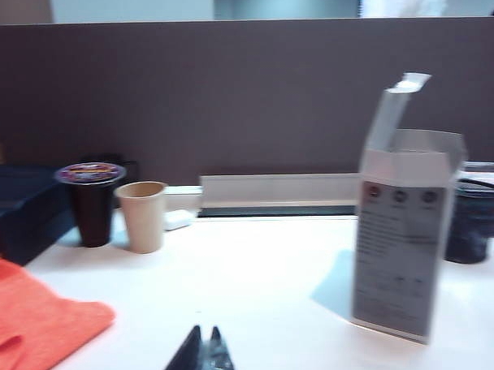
The hand is nearer to either the orange cloth seen at (23, 322) or the mask box seen at (405, 232), and that one is the mask box.
